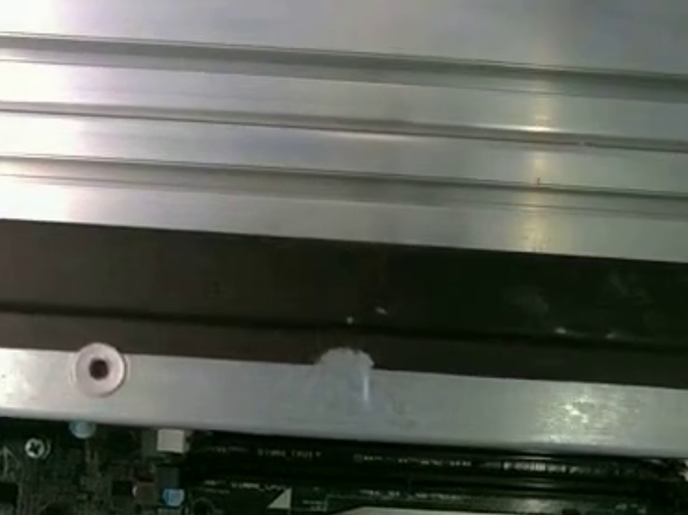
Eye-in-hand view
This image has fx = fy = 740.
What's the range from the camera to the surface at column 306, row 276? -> Estimated at 6.8 centimeters.
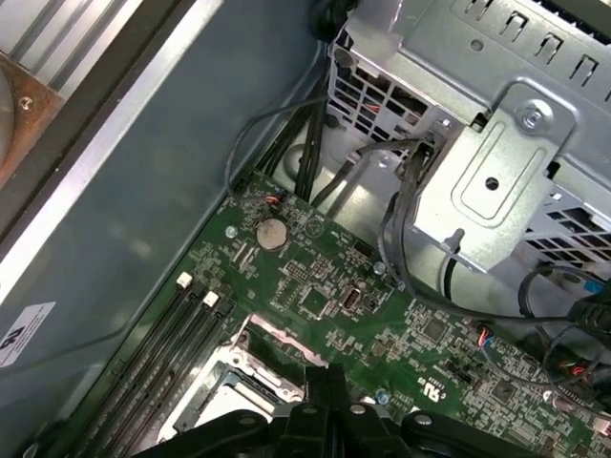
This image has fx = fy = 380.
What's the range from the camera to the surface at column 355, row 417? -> Estimated at 10.6 centimeters.
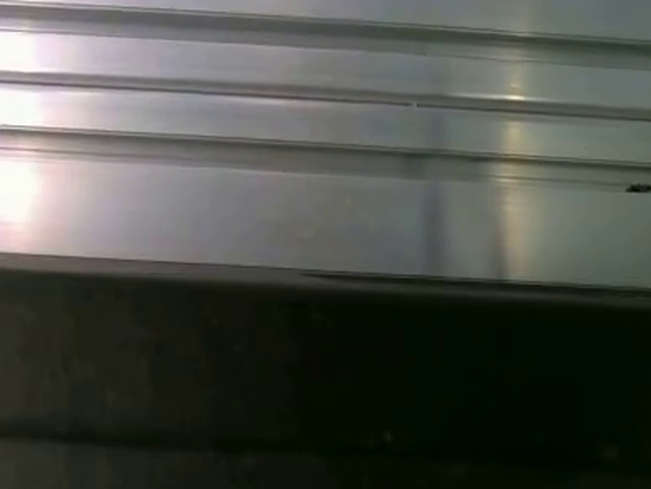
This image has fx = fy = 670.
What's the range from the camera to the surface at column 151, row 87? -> Estimated at 21.2 centimeters.
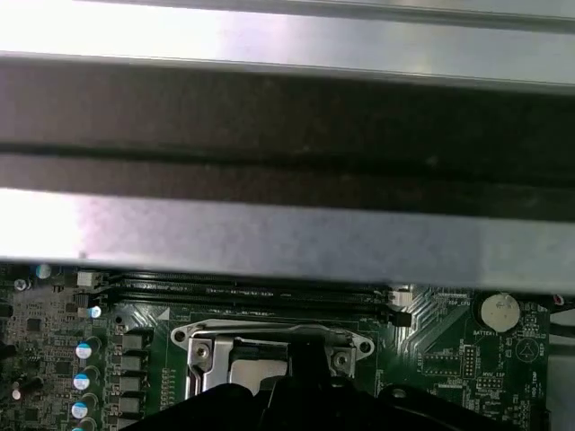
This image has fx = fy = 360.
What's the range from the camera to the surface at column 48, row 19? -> Estimated at 20.8 centimeters.
